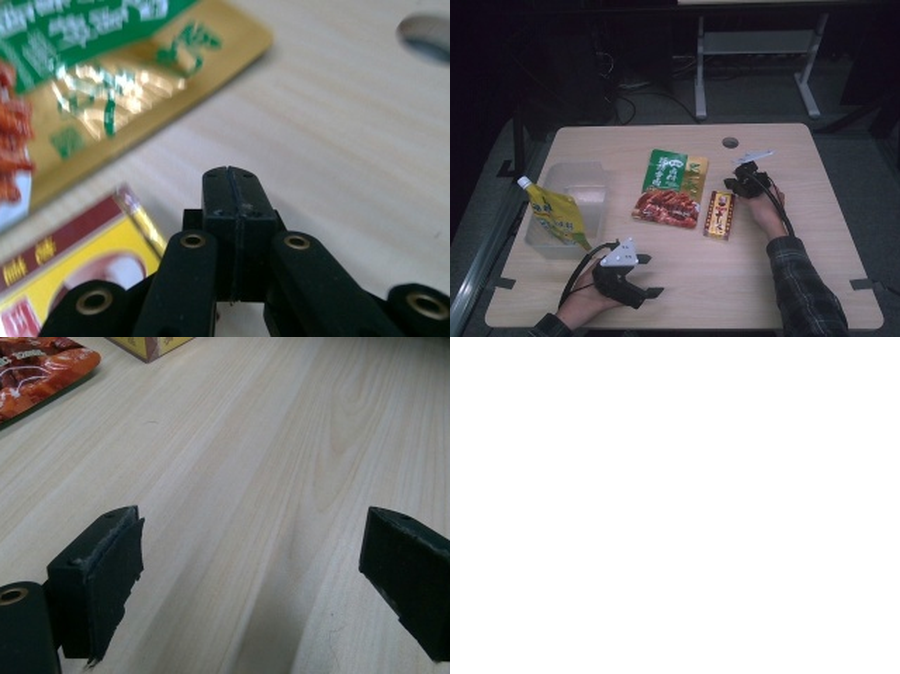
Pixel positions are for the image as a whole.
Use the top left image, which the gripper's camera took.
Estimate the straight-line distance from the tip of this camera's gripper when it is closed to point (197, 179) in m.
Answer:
0.033

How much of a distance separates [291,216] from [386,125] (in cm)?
7.4

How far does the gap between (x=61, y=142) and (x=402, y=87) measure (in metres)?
0.185

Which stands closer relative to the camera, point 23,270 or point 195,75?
point 23,270

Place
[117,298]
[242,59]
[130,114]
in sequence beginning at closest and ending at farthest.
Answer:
[117,298] → [130,114] → [242,59]

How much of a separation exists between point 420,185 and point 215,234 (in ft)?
0.389

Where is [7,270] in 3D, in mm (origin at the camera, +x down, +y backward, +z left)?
(34, -96, 73)

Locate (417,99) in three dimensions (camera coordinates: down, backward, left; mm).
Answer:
(-38, -175, -103)

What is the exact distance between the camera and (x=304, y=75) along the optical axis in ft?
0.591

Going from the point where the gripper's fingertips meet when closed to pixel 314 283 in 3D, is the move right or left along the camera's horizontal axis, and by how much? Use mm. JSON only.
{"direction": "right", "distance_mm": 18}

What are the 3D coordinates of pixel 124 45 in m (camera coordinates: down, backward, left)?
(-0.073, -0.175, 0.059)

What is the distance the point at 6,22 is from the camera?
17.7cm

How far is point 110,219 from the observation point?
107 millimetres

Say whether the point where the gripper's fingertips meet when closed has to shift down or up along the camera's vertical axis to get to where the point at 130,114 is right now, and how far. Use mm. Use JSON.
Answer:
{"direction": "up", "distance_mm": 35}

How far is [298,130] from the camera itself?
0.529ft

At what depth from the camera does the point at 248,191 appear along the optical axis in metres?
0.085

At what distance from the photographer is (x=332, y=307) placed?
5.1 cm

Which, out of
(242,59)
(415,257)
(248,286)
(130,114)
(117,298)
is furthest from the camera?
(242,59)

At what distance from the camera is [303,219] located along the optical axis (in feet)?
0.449

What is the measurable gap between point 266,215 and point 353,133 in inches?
4.23

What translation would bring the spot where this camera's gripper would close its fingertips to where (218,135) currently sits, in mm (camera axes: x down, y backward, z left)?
(-23, -44, 2)

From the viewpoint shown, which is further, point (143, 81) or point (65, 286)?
point (143, 81)

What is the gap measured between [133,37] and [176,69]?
38mm

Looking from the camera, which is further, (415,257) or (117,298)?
(415,257)

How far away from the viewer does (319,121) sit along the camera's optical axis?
16.4 cm

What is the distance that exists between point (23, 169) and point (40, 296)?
6.8 centimetres

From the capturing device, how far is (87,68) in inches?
6.46
